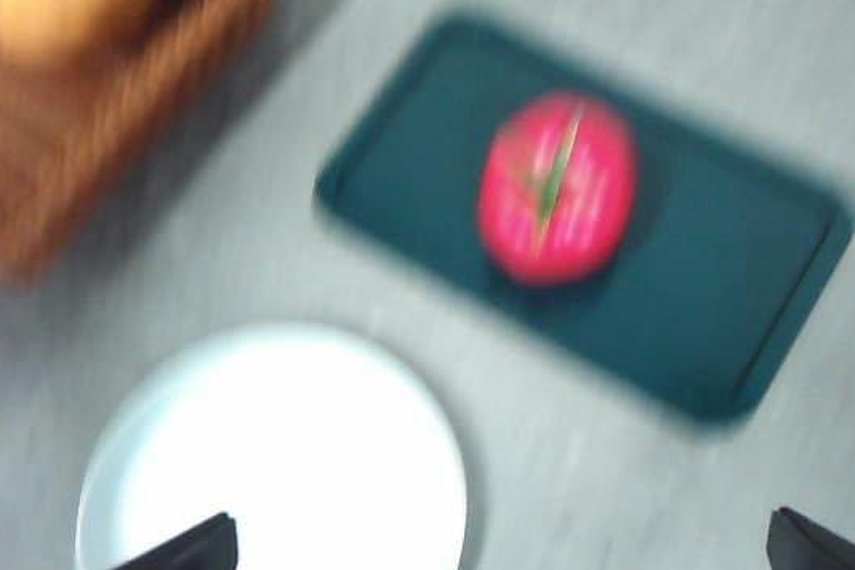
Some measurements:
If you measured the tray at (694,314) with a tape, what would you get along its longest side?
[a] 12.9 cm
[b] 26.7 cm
b
